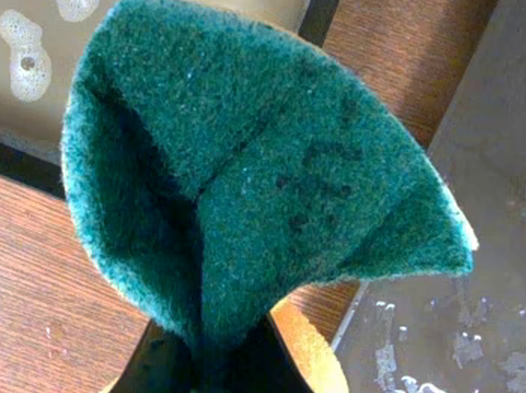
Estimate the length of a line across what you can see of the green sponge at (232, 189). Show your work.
True size ~ 4.9 cm
Endpoints: (120, 290), (355, 80)
Size in the image = sqrt((355 - 120)**2 + (290 - 80)**2) = 315 px
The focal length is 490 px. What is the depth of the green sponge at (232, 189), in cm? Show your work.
Depth = focal length * true size / size in the image = 490 * 4.9 / 315 = 7.6 cm
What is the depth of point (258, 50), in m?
0.076
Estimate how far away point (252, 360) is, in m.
0.068
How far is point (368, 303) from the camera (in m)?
0.237
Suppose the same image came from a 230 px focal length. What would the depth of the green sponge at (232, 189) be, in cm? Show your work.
Depth = focal length * true size / size in the image = 230 * 4.9 / 315 = 3.6 cm
